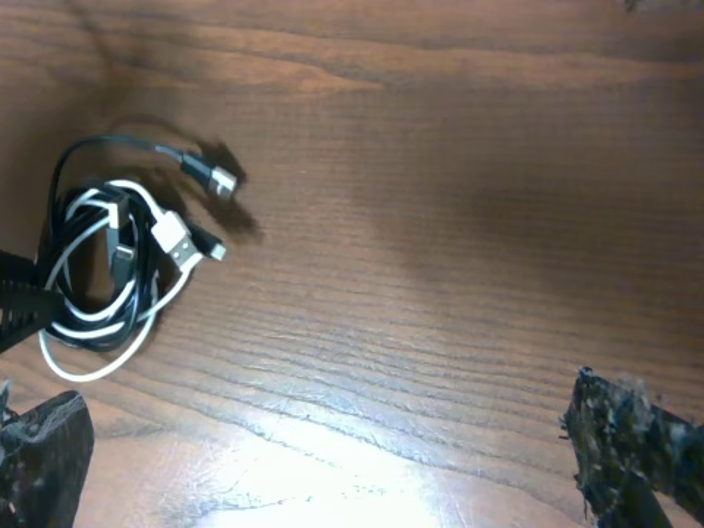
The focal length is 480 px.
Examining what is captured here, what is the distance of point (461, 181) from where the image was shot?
0.708 feet

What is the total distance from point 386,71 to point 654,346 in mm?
164

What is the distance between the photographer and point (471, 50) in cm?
22.2

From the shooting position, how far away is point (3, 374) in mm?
255

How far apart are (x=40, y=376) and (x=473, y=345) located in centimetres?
22.9

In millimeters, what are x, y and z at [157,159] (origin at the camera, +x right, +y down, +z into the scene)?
(-105, -57, 249)

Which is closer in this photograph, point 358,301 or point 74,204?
point 358,301

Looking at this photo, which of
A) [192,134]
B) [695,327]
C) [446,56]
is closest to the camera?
[695,327]

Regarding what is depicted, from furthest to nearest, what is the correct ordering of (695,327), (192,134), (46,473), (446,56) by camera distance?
1. (192,134)
2. (446,56)
3. (695,327)
4. (46,473)

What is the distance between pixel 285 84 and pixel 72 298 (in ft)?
0.52

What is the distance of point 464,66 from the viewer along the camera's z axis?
0.22 metres

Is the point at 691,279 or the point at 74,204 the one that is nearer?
the point at 691,279

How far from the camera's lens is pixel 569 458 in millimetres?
194

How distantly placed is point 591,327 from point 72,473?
0.614ft

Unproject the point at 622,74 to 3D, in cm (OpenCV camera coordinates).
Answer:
(11.3, -8.0, 20.7)

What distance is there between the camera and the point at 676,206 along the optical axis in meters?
0.20

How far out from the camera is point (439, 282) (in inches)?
8.36

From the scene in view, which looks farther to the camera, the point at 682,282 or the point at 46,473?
the point at 682,282

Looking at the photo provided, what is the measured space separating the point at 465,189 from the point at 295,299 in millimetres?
92

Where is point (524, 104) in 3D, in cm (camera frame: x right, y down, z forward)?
(7.5, -7.0, 21.4)

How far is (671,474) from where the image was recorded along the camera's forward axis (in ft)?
0.23

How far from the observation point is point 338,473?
0.21m

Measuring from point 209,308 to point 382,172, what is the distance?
0.11 metres
